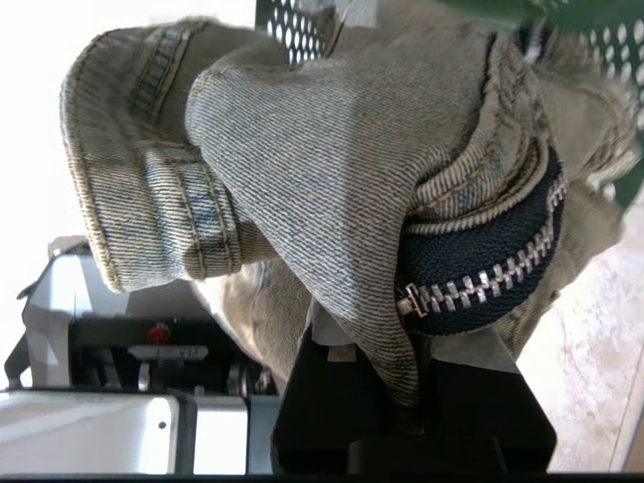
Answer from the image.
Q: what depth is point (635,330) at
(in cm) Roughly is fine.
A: 78
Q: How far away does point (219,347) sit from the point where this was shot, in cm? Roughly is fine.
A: 63
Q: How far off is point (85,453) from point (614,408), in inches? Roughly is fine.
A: 37
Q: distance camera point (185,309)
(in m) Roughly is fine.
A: 0.61
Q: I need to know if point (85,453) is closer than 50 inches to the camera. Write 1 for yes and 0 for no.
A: 1
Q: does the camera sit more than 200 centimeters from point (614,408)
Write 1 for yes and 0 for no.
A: 0
